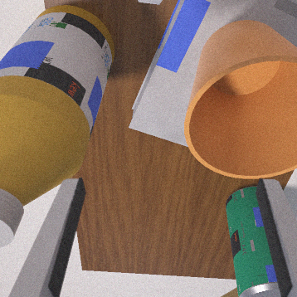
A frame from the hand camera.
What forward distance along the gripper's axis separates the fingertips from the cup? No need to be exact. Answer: 128 millimetres
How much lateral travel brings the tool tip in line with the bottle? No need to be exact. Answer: left 68 millimetres
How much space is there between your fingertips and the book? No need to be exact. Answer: 162 millimetres
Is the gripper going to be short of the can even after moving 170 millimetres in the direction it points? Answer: no
